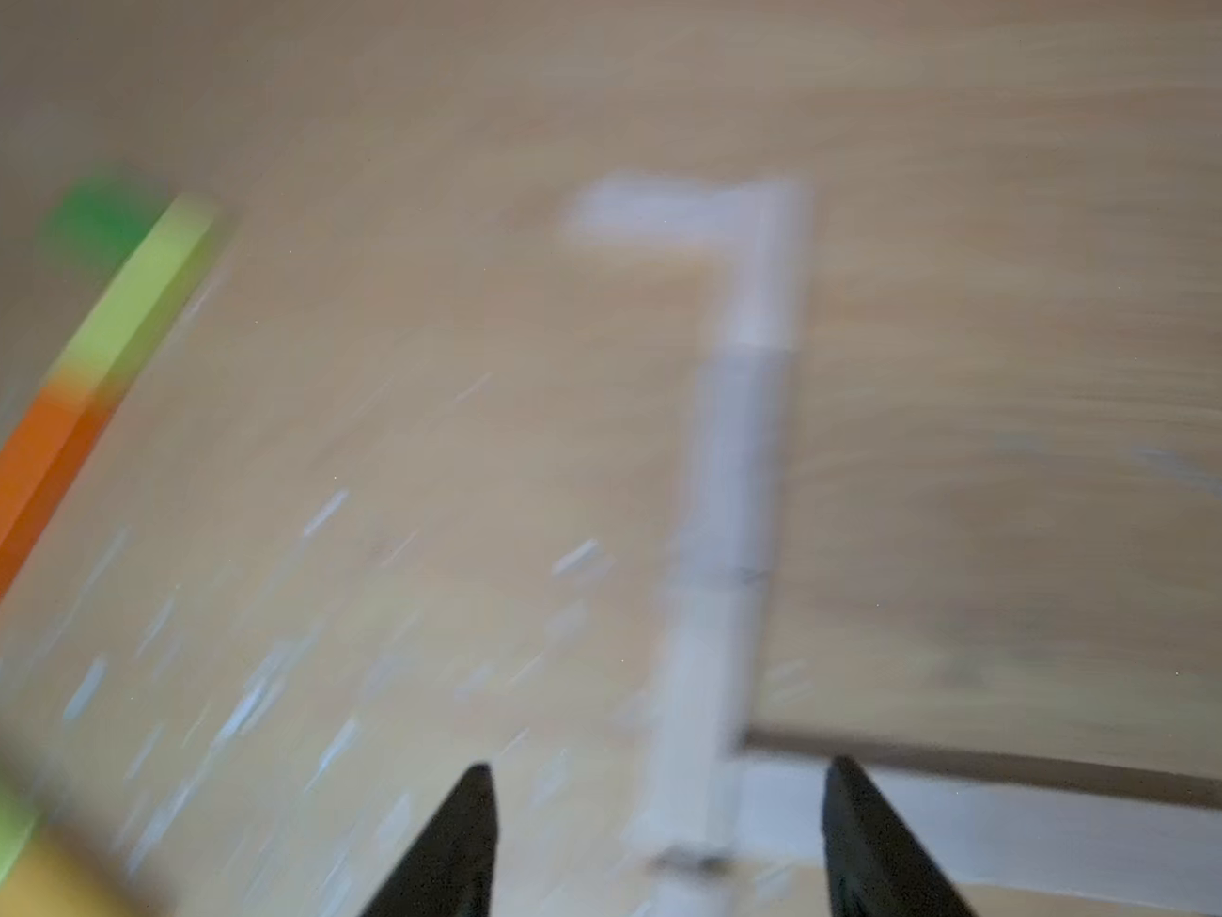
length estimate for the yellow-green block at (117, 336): 4.6 inches.
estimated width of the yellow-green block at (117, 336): 1.4 inches.
